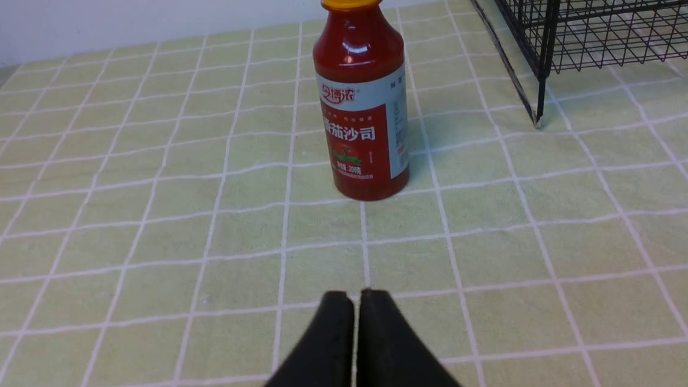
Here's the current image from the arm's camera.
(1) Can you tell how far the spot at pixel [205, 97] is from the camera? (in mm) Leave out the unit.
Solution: 471
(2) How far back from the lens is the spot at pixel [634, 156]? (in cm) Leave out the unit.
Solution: 34.7
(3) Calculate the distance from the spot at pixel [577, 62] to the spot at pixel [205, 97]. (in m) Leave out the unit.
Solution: 0.307
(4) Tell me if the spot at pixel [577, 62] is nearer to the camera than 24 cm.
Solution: no
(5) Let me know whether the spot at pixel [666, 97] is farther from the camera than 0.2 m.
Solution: yes
